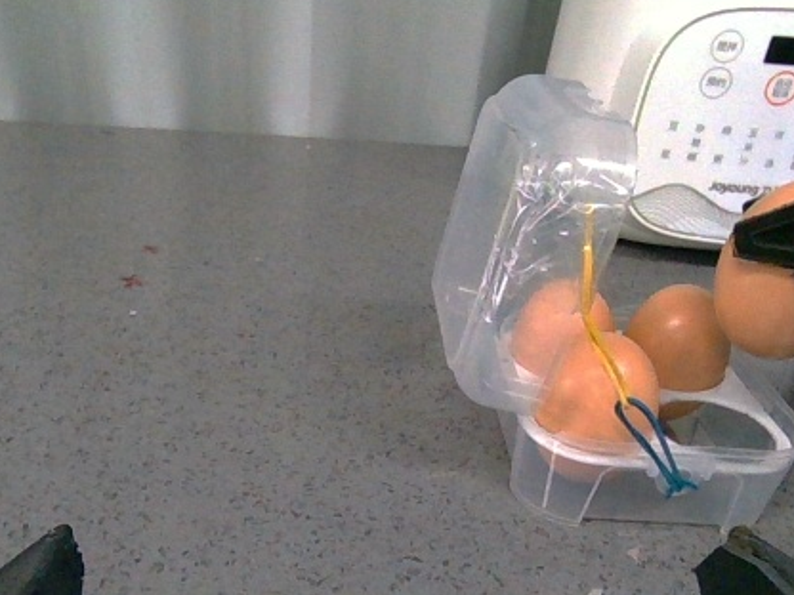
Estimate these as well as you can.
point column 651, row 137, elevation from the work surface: 8.1 cm
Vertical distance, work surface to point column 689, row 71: 11.9 cm
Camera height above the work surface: 17.8 cm
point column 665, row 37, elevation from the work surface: 13.5 cm
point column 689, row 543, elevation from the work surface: 0.0 cm
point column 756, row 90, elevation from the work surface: 11.2 cm
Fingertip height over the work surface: 10.7 cm
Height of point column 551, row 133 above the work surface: 13.3 cm
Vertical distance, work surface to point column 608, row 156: 13.0 cm
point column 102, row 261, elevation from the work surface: 0.0 cm
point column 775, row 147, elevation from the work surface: 8.1 cm
